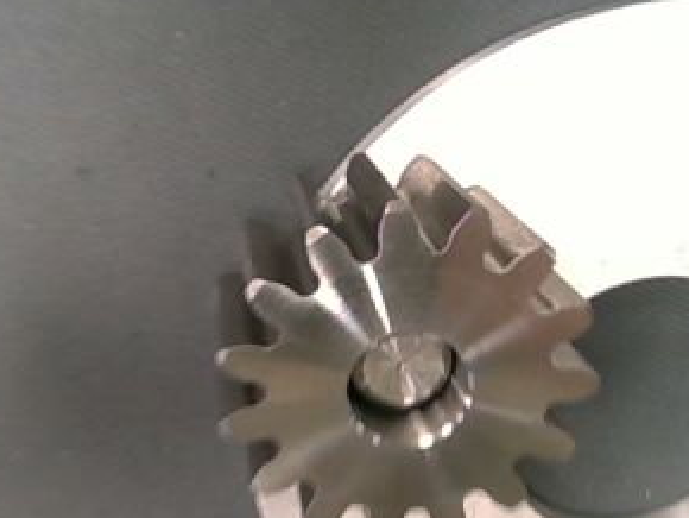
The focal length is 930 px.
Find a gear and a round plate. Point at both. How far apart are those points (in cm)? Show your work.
Gear: pixel (409, 374), depth ≈ 13.3 cm
Round plate: pixel (666, 136), depth ≈ 14.9 cm
Difference across the image ≈ 5.9 cm
Depth difference = 14.9 − 13.3 = 1.6 cm
Distance = √(difference across the image² + depth difference²) = √(5.9² + 1.6²) = 6.1 cm
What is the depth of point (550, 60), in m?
0.145
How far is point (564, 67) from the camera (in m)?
0.146
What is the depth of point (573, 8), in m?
0.147
